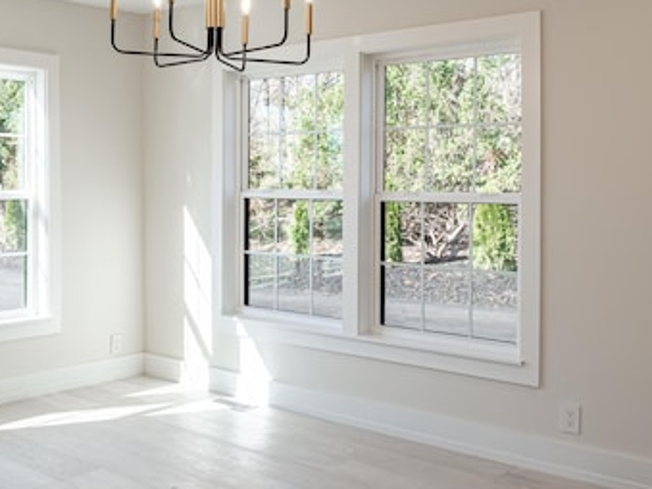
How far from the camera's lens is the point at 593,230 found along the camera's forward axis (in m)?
3.98

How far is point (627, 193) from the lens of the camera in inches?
153

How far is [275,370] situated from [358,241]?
1.04 m

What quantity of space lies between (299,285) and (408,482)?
160cm

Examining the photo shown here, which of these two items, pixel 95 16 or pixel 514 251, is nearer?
pixel 514 251

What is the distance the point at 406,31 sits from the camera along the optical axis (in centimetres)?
444

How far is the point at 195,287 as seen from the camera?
5.58 meters

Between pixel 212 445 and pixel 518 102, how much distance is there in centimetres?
235

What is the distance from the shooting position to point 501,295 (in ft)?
14.4

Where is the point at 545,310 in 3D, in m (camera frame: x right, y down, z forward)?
(1.04, 0.31, 4.13)

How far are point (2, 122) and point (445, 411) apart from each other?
3176 mm

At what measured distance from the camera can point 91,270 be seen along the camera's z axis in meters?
5.54

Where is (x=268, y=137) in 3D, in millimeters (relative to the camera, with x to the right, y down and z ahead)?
(-373, -687, 5294)

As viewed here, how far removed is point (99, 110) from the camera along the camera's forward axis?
5.50 metres

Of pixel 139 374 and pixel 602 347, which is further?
pixel 139 374

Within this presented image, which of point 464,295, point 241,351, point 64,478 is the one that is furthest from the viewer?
point 241,351

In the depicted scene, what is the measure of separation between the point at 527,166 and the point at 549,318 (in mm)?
734

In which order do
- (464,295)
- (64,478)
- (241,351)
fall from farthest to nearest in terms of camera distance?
(241,351) > (464,295) > (64,478)

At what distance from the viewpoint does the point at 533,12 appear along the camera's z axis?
4052 millimetres

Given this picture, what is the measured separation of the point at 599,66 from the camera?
3.92 m

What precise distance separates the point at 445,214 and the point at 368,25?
113cm

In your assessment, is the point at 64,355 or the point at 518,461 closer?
the point at 518,461

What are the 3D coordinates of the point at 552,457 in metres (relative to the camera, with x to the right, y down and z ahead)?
(1.06, 1.00, 4.13)
